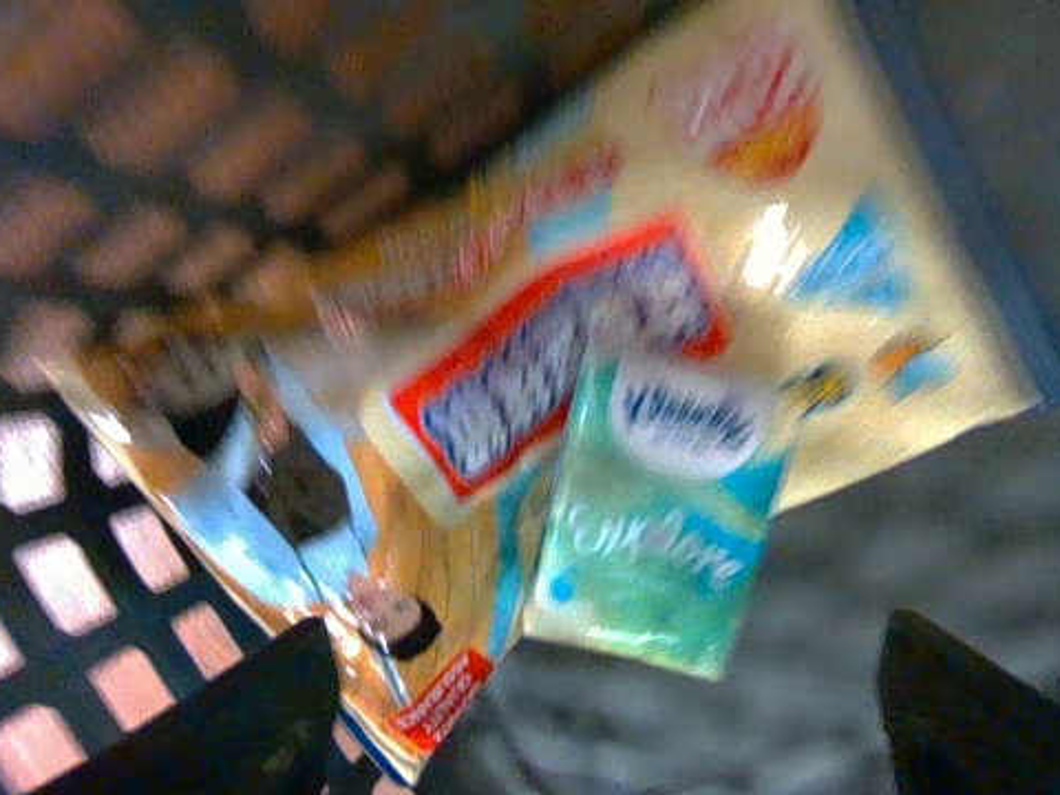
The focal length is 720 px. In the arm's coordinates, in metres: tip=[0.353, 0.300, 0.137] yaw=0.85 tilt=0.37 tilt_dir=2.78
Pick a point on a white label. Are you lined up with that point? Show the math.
White label: pixel (687, 420)
Where the gripper would land: (652, 513)
Offset right in the image ≈ 0.008 m
Offset up in the image ≈ 0.023 m
Image right, in the arm's axes = (cos(yaw), sin(yaw)) = (cos(0.85), sin(0.85)) = (0.660, 0.751)
Image up, in the arm's axes = (-sin(yaw), cos(yaw)) = (-0.751, 0.660)
Move = offset right * image right + offset up * image up = 0.008 * (0.660, 0.751) + 0.023 * (-0.751, 0.660) = (-0.012, 0.021) m
New position = tip + move = (0.353, 0.300) + (-0.012, 0.021) = (0.341, 0.321) m
Distance to move = sqrt((-0.012)^2 + 0.021^2) = 0.024 m
Lined up (within 0.02 m)? 0.024 >= 0.02, so no
